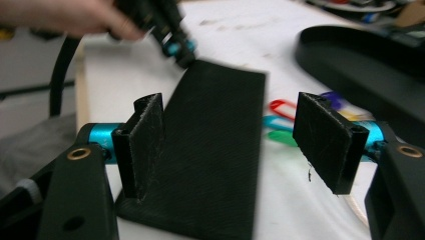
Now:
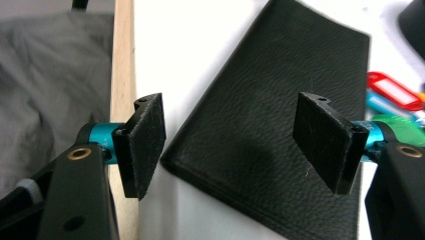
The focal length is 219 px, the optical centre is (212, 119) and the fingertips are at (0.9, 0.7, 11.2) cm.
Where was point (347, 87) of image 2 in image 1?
[248, 119]
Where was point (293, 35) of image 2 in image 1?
[206, 90]
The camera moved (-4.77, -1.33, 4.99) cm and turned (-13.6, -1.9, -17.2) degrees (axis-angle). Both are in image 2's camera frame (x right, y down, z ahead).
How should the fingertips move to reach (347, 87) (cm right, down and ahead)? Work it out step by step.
Match in image 1: (248, 119)
Lens distortion: small
Without the rotation = (248, 119) rotated by (13.6, 1.9, 17.2) degrees = (263, 79)
Disparity in x = 263 - 347 = -84 px
Pixels from centre = 263 - 212 = 51 px
Depth = (focal length * move right - pixels from centre * move ahead) / disparity = (219 * (-4.77) - 51 * 4.99) / (-84) = (-1044.63 - 254.49) / (-84) = -1299.12 / (-84) = 15.5 cm
Right of the camera = (x - centre x) * depth / focal length = (347 - 212) * 15.5 / 219 = 9.6 cm
Down from the camera = (y - centre y) * depth / focal length = (87 - 119) * 15.5 / 219 = -2.3 cm
From the fingertips = (right, down, depth) - fingertips = (9.6, -2.3, 15.5) - (0.9, 0.7, 11.2) = (8.7, -3.0, 4.3) cm
Would closing now pinch that exact spot? no
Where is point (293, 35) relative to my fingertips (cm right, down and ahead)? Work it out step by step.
Match in image 1: (206, 90)
Lens distortion: small
Without the rotation = (206, 90) rotated by (13.6, 1.9, 17.2) degrees = (231, 36)
Disparity in x = 231 - 293 = -62 px
Pixels from centre = 231 - 212 = 19 px
Depth = (focal length * move right - pixels from centre * move ahead) / disparity = (219 * (-4.77) - 19 * 4.99) / (-62) = (-1044.63 - 94.81) / (-62) = -1139.44 / (-62) = 18.4 cm
Right of the camera = (x - centre x) * depth / focal length = (293 - 212) * 18.4 / 219 = 6.8 cm
Down from the camera = (y - centre y) * depth / focal length = (35 - 119) * 18.4 / 219 = -7.1 cm
From the fingertips = (right, down, depth) - fingertips = (6.8, -7.1, 18.4) - (0.9, 0.7, 11.2) = (5.9, -7.8, 7.2) cm
Would closing now pinch that exact spot? no
